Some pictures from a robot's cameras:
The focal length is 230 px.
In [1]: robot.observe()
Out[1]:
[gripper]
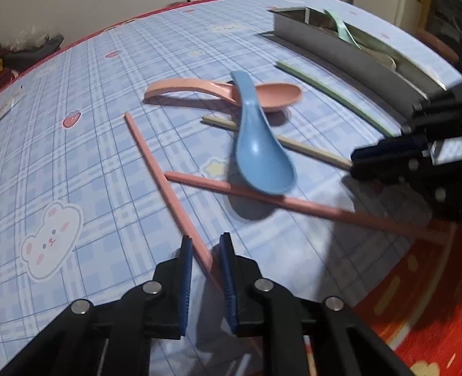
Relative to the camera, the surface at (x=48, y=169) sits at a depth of 16.5 centimeters.
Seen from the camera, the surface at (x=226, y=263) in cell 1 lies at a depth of 9.7 centimeters.
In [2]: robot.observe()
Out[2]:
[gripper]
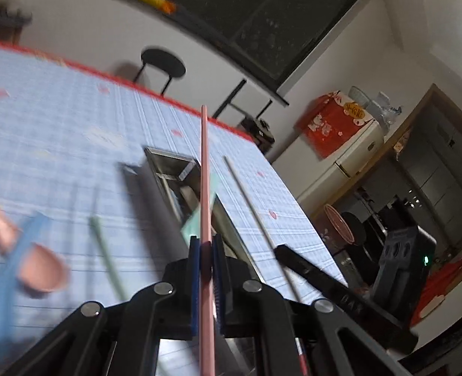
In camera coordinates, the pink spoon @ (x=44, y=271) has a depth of 12.2 centimeters.
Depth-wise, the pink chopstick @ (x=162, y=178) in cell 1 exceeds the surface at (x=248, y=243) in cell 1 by 2.3 centimeters.
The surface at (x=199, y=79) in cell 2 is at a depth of 134.1 centimeters.
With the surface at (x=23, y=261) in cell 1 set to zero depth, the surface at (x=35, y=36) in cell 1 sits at 40.1 centimeters.
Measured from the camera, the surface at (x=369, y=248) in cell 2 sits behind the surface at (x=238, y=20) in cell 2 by 185.2 centimeters.
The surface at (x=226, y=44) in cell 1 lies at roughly 27.3 centimeters from the camera.
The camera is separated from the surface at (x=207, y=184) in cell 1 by 15.2 centimeters.
